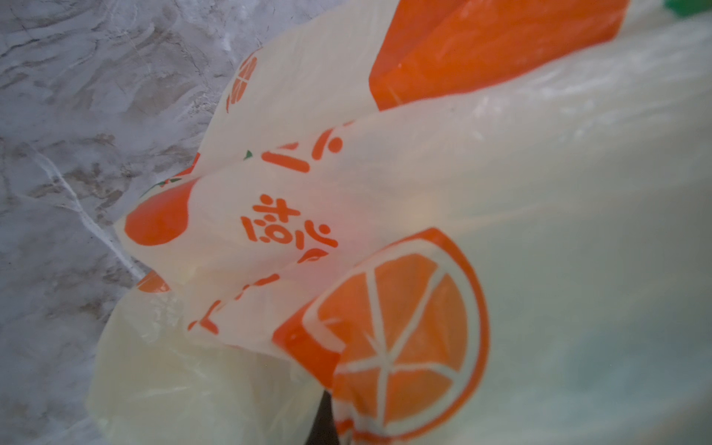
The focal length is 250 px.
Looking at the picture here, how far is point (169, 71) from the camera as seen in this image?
234 mm

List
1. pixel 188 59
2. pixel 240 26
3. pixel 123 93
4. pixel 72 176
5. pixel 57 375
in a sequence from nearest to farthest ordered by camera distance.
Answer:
pixel 57 375
pixel 72 176
pixel 123 93
pixel 188 59
pixel 240 26

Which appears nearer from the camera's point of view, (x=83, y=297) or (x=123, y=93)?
(x=83, y=297)

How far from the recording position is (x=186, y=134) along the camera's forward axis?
22.5cm

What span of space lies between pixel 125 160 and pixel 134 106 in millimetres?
49

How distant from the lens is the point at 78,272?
6.93 inches

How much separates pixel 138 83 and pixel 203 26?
0.294ft

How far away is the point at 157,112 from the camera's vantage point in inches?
8.70

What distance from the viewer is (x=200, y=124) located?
231 mm

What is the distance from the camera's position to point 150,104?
0.724 ft

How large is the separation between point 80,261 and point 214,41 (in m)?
0.224

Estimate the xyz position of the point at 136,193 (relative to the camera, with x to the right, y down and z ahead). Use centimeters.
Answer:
(-17.3, -3.0, 20.0)

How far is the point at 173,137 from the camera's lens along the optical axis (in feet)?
0.722

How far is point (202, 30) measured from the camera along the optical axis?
0.256m

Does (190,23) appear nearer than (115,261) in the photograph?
No

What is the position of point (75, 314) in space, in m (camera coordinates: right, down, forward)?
(-0.189, 0.052, 0.170)

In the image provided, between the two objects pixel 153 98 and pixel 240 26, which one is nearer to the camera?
pixel 153 98

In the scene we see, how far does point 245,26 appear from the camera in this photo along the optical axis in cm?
27.4

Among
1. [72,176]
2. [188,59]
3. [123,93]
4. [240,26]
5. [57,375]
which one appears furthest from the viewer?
[240,26]

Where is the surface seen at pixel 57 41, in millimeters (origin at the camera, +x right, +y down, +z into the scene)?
(-247, -150, 209)

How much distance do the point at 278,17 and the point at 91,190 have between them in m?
0.255

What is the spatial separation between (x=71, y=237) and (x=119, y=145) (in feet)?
0.247

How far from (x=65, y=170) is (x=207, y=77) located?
13.5cm
